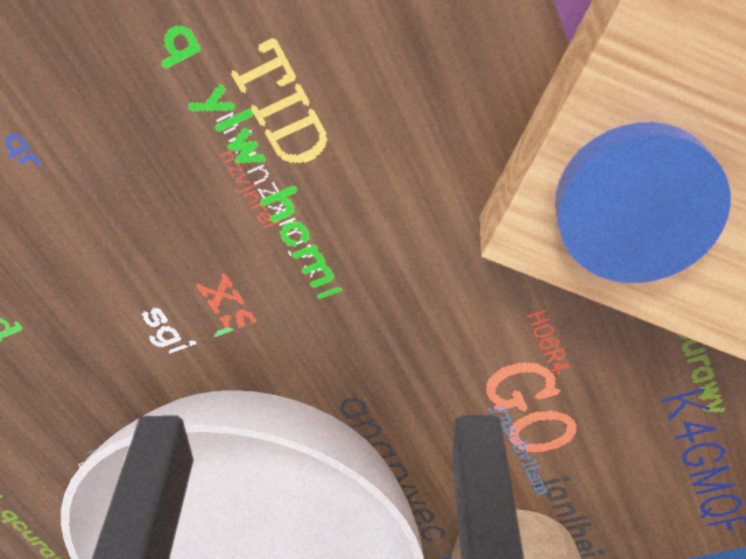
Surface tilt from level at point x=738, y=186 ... 0 deg
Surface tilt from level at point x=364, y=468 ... 80 deg
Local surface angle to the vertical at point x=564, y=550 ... 7 deg
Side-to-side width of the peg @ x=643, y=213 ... 34mm
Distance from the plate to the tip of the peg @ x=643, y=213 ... 8mm
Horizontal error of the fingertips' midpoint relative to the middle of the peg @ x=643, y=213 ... 63mm
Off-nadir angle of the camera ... 32 deg
